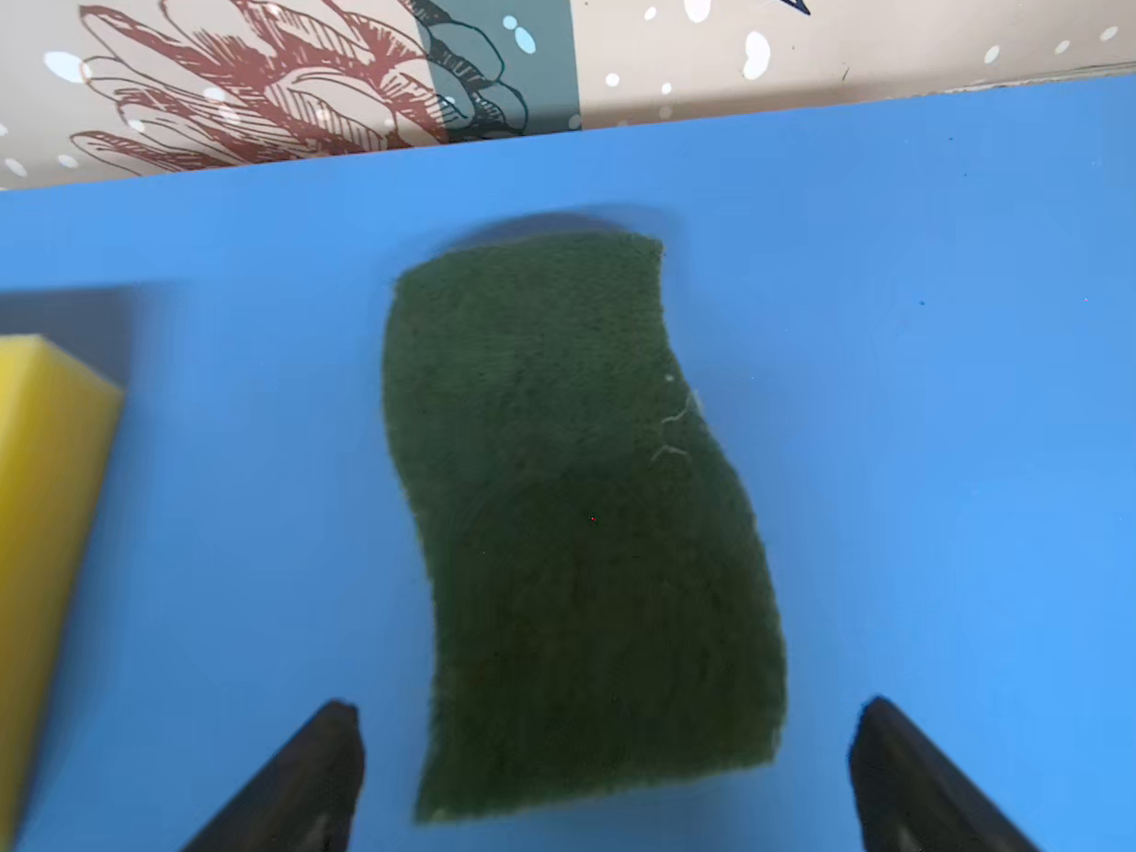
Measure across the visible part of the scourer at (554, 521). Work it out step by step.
Actual span: about 7.0 cm
Endpoints: (419, 533), (750, 506)
Apparent span = sqrt((750 - 419)^2 + (533 - 506)^2) = 332 px
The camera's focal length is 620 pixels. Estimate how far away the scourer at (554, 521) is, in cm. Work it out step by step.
Depth = focal length * actual span / apparent span = 620 * 7.0 / 332 = 13.1 cm
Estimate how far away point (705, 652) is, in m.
0.119
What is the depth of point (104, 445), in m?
0.157
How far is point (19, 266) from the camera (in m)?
0.182
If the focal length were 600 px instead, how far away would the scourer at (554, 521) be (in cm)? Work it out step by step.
Depth = focal length * actual span / apparent span = 600 * 7.0 / 332 = 12.7 cm
